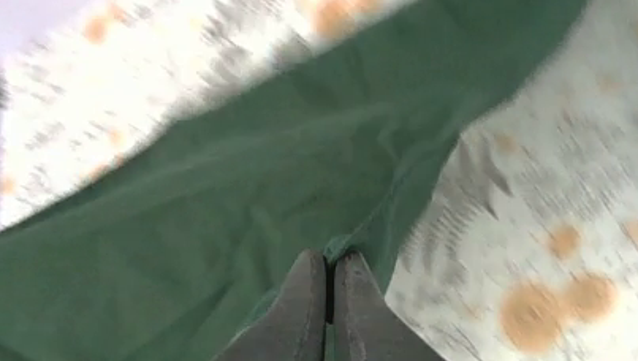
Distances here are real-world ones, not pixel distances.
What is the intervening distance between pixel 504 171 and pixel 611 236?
8.8 cm

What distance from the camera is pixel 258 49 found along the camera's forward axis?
668 mm

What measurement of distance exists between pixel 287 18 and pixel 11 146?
0.52 meters

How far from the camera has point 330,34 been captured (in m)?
0.61

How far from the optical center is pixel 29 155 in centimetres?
92.6

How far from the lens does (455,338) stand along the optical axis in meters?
0.49

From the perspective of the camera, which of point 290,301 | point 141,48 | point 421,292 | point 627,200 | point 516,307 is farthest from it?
point 141,48

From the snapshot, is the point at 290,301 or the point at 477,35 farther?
the point at 477,35

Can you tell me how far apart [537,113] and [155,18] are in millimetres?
483

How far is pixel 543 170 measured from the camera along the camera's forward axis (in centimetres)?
46.3

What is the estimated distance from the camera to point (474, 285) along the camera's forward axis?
0.48 metres

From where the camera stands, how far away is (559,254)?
1.469ft

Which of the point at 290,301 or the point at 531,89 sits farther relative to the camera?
the point at 531,89

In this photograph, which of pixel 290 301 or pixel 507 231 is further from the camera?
pixel 507 231

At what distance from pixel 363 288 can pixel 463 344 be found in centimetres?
38.9

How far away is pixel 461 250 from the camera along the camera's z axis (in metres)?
0.49

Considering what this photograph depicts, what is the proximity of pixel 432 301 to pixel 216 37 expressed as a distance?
37.0cm

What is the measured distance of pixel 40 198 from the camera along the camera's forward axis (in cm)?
89.0

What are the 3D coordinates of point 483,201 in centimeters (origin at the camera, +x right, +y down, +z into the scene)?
(11.8, 1.5, 48.9)

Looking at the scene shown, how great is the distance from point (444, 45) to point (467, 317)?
0.635 feet

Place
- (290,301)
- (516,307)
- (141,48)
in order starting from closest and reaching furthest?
(290,301) → (516,307) → (141,48)

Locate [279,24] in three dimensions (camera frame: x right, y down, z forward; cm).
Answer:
(-3.8, -14.9, 65.7)

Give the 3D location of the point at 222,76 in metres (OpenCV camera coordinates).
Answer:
(-0.097, -0.105, 0.697)
